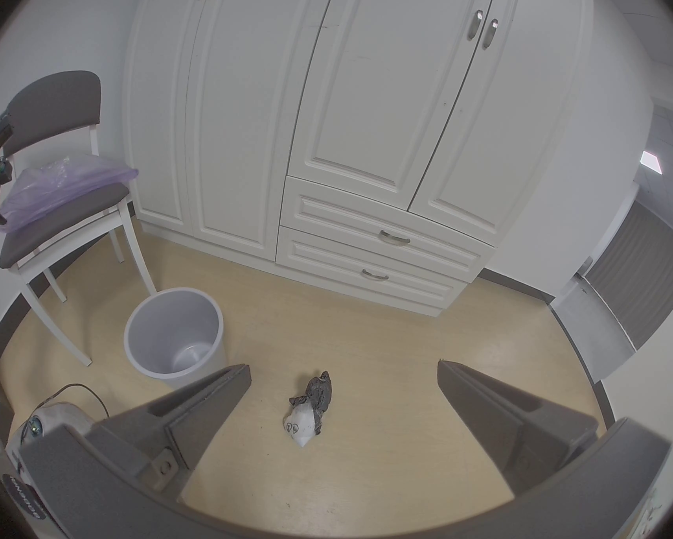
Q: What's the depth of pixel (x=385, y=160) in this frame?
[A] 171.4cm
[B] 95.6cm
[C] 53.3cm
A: C
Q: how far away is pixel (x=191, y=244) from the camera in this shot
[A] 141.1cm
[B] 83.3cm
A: B
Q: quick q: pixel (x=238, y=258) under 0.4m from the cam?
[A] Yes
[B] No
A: B
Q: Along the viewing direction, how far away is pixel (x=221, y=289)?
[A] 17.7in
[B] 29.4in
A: B
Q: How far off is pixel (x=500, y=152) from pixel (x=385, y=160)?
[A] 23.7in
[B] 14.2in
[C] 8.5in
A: B
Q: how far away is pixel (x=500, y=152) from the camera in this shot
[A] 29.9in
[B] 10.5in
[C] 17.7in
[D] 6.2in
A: C
